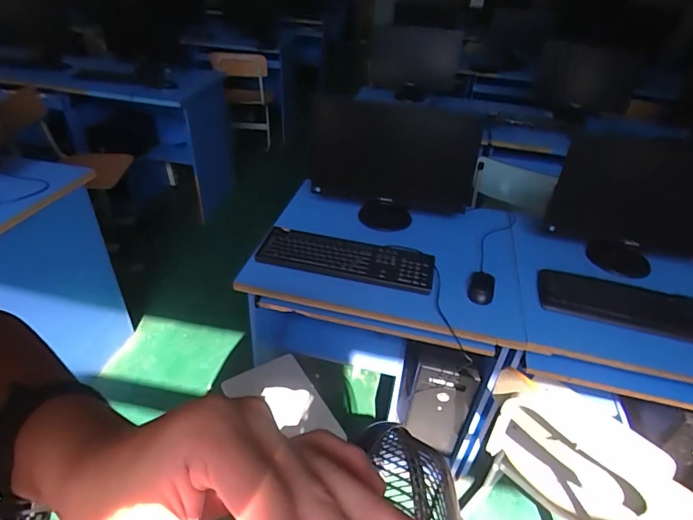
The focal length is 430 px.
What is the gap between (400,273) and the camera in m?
1.125

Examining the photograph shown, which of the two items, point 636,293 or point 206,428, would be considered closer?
point 206,428

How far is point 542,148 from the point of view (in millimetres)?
2203

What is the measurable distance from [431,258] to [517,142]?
1380mm

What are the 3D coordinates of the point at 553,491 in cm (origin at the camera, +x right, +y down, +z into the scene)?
(53.4, 59.8, 110.9)

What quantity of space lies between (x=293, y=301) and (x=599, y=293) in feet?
2.726

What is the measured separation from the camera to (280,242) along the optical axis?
3.977ft

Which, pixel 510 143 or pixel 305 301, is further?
pixel 510 143

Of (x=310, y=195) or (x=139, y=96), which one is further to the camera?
(x=139, y=96)

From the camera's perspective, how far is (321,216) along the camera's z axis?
138.7 cm

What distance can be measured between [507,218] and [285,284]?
0.791 m

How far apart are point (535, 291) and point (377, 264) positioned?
42.7cm

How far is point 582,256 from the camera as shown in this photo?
135.5 cm

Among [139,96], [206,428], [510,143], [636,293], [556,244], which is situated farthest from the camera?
[139,96]

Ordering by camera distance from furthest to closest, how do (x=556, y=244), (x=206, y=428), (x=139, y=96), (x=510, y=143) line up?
(x=139, y=96)
(x=510, y=143)
(x=556, y=244)
(x=206, y=428)

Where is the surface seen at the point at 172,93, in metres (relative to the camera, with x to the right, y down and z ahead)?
(-1.057, -1.011, 2.614)

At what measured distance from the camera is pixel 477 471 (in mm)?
1458

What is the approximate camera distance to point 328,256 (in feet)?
3.865

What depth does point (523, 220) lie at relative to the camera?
55.22 inches

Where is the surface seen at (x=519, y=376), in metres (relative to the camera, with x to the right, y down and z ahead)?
(0.367, 0.248, 0.917)

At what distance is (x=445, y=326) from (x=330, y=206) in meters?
0.581

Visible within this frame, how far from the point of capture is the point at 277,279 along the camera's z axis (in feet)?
3.581

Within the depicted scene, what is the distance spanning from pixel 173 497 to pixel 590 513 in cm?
118.2
